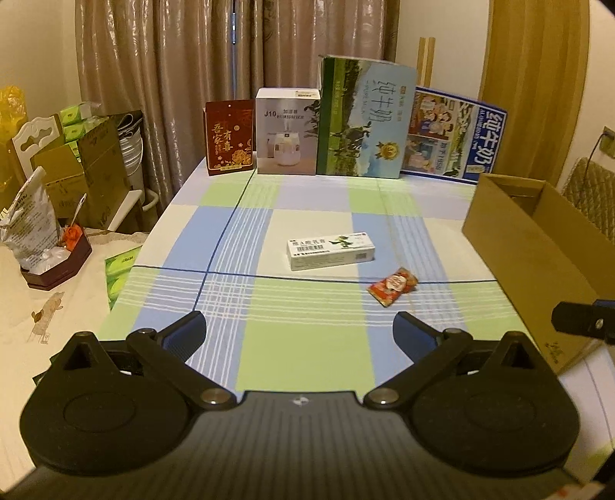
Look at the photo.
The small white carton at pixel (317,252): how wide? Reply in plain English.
I'd estimate 2in.
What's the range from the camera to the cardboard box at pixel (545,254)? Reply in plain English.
About 11in.
